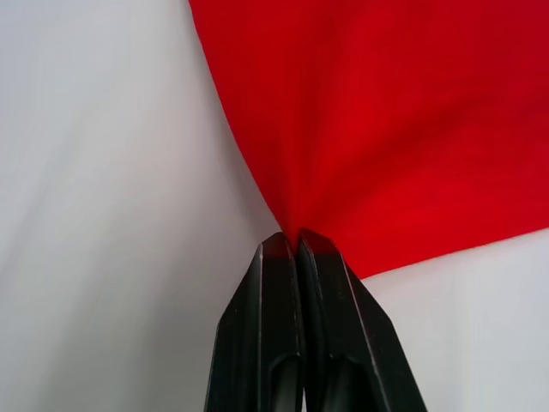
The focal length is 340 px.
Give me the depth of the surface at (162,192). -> Roughly 5.6 in from the viewpoint.
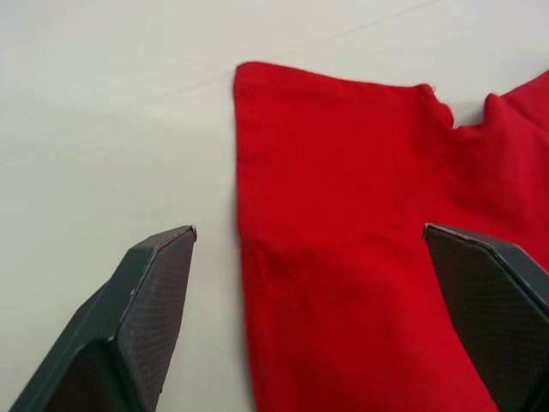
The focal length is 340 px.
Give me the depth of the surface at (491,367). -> Roughly 2.7 in from the viewpoint.
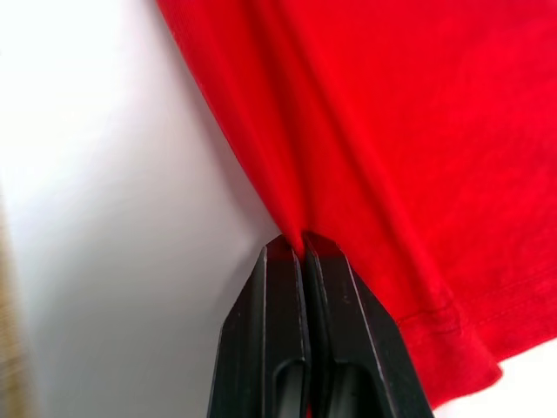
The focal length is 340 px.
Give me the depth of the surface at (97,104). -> Roughly 3.8 in from the viewpoint.
